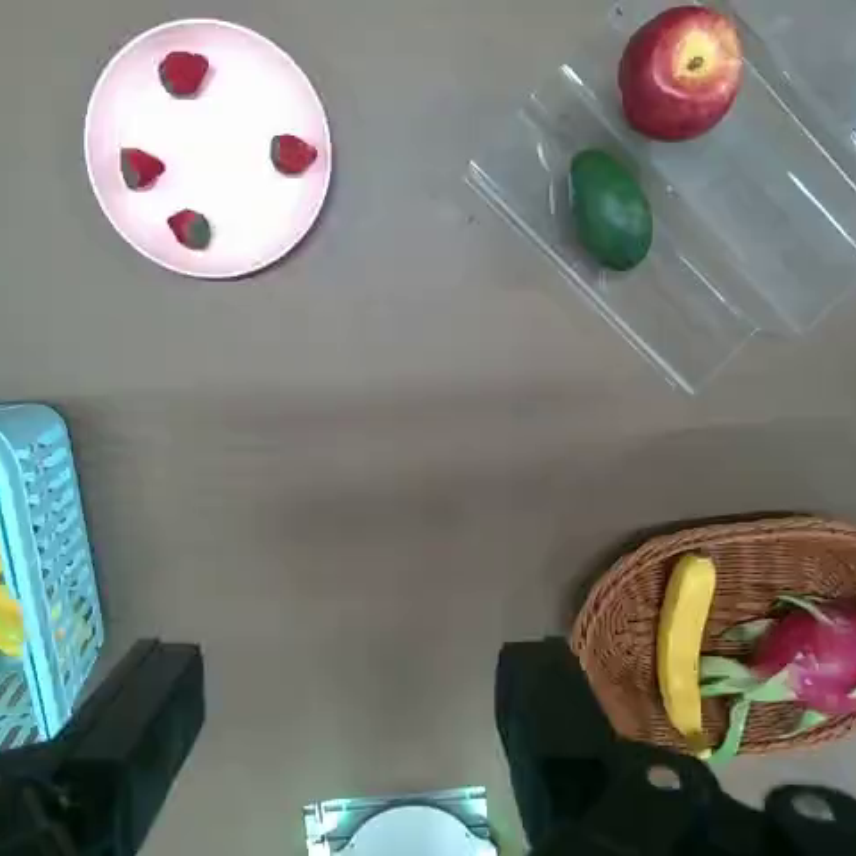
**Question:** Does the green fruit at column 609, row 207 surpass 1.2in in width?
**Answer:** yes

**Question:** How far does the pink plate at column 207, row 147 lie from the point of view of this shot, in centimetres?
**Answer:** roughly 57.0cm

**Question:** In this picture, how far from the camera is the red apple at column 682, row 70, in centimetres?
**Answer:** roughly 43.4cm

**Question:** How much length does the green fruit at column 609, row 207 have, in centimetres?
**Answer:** roughly 9.0cm

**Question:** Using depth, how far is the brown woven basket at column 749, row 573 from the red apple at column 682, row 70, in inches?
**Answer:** roughly 18.6in

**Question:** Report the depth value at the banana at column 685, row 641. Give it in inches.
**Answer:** roughly 25.7in

